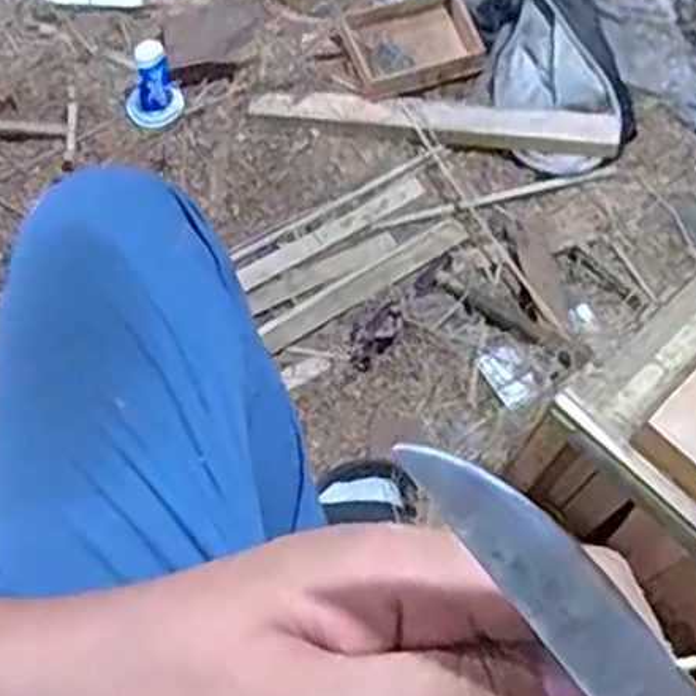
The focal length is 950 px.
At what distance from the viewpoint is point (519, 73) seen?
1225 mm

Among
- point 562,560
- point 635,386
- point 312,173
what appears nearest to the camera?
point 562,560

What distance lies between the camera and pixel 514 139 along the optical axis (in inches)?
47.69

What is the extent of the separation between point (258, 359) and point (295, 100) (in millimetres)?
670

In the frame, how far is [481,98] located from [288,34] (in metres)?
0.271

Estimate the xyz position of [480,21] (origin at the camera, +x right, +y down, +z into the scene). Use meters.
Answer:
(0.170, -0.425, 1.242)

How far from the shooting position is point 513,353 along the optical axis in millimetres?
1081

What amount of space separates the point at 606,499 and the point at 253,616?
0.728 m

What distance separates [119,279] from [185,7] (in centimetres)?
82.8

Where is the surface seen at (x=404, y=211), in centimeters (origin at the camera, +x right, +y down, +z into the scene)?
(6.8, -16.9, 117.3)

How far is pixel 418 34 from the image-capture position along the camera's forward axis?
1.247m

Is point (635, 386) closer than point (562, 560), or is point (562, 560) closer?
point (562, 560)

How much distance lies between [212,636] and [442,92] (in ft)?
3.649

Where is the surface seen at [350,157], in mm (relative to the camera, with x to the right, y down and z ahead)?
(2, -240, 1195)

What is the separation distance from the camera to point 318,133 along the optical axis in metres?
1.218

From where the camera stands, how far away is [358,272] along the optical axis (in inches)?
44.59

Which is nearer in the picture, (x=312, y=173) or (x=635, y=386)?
(x=635, y=386)

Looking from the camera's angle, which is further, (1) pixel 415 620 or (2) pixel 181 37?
(2) pixel 181 37

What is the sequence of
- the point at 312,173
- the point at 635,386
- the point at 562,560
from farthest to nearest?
the point at 312,173
the point at 635,386
the point at 562,560

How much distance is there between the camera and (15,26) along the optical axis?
4.158ft

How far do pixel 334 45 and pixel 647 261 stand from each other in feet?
1.608

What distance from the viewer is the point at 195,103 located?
4.004 ft

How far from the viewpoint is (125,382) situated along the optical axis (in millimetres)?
589
